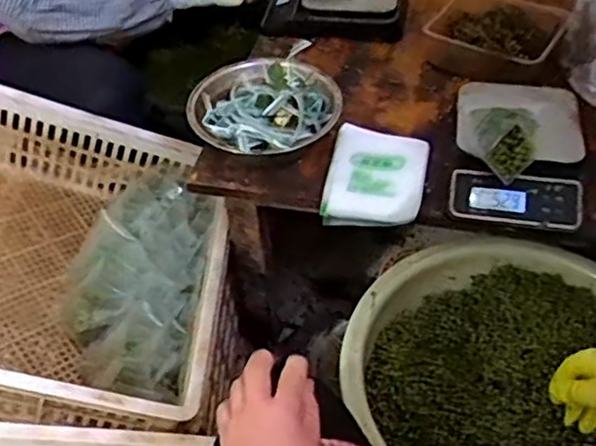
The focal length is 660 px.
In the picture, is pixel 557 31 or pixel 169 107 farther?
pixel 169 107

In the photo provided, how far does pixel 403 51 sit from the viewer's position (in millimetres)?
974

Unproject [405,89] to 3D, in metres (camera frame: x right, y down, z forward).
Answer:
(0.156, -0.192, 0.955)

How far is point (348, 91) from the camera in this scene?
37.12 inches

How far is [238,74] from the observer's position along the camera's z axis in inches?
34.88

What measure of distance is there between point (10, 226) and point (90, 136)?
0.180 metres

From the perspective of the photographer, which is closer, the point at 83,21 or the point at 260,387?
the point at 260,387

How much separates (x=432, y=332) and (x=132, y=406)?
1.213ft

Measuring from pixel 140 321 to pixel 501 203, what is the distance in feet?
1.525

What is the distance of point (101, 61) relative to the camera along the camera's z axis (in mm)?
1006

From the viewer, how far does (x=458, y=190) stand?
0.765 metres

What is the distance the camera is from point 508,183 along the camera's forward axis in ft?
2.469

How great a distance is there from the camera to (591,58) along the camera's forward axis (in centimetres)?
93.1

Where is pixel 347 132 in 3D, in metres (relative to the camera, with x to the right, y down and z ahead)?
(0.062, -0.115, 0.840)

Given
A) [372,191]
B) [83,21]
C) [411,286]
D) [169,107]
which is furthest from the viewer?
[169,107]

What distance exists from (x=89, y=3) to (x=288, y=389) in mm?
696

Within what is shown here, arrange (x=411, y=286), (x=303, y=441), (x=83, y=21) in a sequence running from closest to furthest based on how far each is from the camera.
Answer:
(x=303, y=441), (x=411, y=286), (x=83, y=21)

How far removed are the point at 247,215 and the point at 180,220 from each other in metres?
0.161

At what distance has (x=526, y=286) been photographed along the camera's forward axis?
0.844m

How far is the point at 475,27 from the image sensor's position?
0.923m

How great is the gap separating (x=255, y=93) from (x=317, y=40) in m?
0.228

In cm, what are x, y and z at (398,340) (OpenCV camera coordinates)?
(12.4, 14.5, 81.5)
